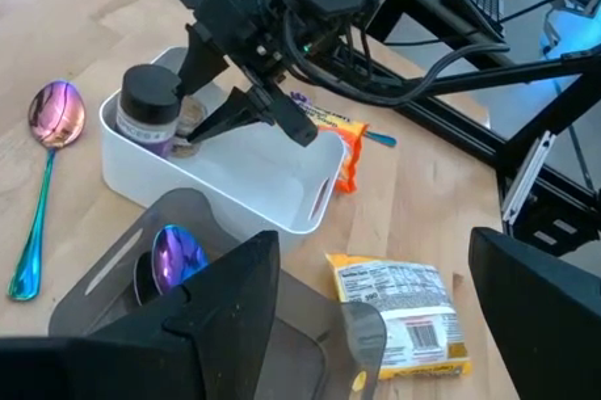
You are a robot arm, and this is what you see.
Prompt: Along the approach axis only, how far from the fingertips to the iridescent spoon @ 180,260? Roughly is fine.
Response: 18 cm

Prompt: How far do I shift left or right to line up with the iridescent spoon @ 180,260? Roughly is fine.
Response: Left by 12 cm

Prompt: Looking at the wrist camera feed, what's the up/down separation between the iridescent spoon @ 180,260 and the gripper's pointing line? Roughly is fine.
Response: Down by 12 cm

